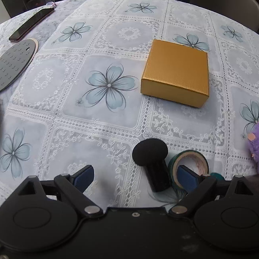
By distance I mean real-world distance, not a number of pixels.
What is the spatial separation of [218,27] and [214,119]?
279 mm

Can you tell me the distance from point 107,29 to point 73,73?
0.125 metres

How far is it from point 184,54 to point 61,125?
0.196 metres

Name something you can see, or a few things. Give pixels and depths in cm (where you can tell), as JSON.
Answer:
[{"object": "phone", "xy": [31, 25], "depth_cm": 27.8}, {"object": "grey perforated mat", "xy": [11, 66]}, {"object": "gold box", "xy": [177, 80], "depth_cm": 16.6}, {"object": "black sponge puff", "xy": [150, 152], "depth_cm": 14.5}, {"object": "green tape roll", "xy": [188, 159], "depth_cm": 17.2}]

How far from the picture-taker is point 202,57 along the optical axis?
0.177 meters

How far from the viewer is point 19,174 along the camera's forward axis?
0.557 feet

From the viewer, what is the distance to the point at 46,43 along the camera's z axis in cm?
25.2

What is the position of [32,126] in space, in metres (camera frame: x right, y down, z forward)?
(-0.146, -0.005, 0.192)

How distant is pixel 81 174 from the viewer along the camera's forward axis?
0.119 m

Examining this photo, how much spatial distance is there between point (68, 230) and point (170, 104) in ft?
0.607

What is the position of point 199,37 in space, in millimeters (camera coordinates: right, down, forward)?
(142, -193, 242)

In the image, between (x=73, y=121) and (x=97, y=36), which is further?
(x=97, y=36)

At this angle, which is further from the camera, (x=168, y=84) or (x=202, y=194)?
(x=168, y=84)

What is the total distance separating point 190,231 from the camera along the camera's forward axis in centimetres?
4.5

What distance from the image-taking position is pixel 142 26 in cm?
25.2

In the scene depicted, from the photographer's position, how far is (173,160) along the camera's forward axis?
0.157 metres

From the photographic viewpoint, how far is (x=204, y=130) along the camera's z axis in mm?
182

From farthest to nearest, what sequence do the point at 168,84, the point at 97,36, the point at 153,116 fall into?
the point at 97,36 → the point at 153,116 → the point at 168,84
